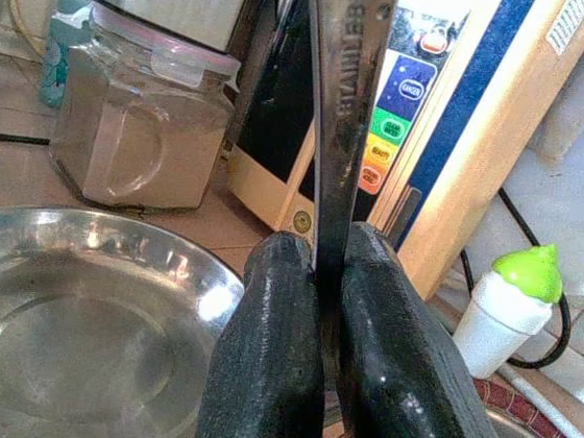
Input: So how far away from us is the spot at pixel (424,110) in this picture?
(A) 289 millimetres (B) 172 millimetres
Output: A
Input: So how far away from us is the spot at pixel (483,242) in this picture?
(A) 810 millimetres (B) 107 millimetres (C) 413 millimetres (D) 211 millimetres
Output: C
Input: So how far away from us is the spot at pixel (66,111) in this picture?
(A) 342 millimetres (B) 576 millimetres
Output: A
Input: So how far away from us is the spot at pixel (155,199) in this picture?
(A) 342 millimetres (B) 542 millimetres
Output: A
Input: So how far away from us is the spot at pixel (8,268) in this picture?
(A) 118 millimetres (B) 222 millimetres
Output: B
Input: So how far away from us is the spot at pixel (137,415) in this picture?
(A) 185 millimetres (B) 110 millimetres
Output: A
